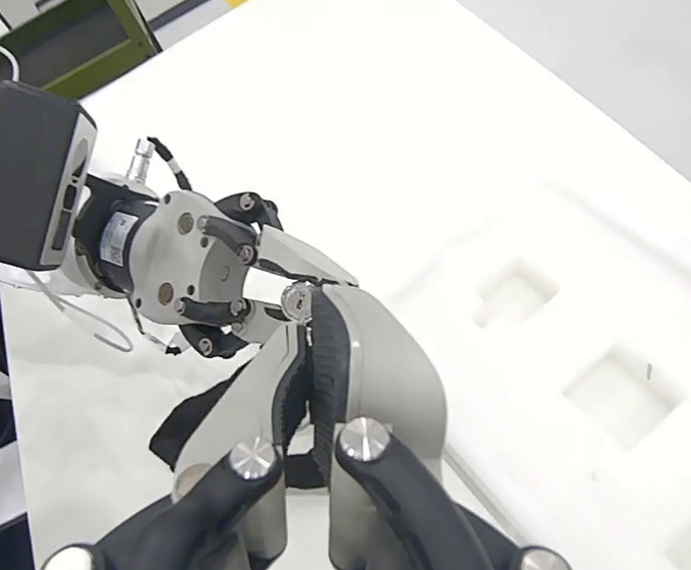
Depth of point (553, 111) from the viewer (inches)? 17.2 inches
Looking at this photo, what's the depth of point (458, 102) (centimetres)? 47.1 centimetres
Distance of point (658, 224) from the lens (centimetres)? 32.6 centimetres
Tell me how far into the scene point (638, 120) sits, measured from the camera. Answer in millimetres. 1188 millimetres
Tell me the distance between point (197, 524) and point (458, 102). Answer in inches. 18.4 inches
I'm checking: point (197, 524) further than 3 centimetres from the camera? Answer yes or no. yes
